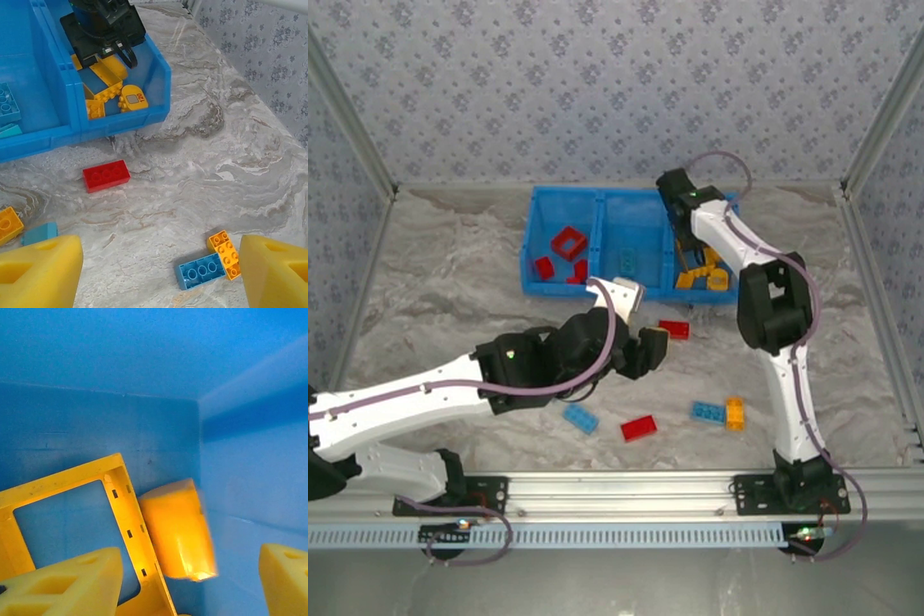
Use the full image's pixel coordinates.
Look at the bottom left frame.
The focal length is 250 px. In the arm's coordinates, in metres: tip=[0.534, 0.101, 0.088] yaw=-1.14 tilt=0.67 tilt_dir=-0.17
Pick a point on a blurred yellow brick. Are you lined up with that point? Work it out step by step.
Blurred yellow brick: at (177, 529)
Spot straight below the gripper: (158, 538)
Offset right in the image ≈ 0.008 m
Offset up in the image ≈ 0.005 m
Image right, in the arm's axes = (cos(yaw), sin(yaw)) = (cos(-1.14), sin(-1.14)) = (0.418, -0.909)
Image up, in the arm's axes = (-sin(yaw), cos(yaw)) = (0.909, 0.418)
Move = offset right * image right + offset up * image up = 0.008 * (0.418, -0.909) + 0.005 * (0.909, 0.418) = (0.008, -0.005) m
New position = tip + move = (0.534, 0.101) + (0.008, -0.005) = (0.542, 0.096) m
Distance to move = sqrt(0.008^2 + (-0.005)^2) = 0.009 m
Lined up (within 0.02 m)? 0.009 < 0.02, so yes
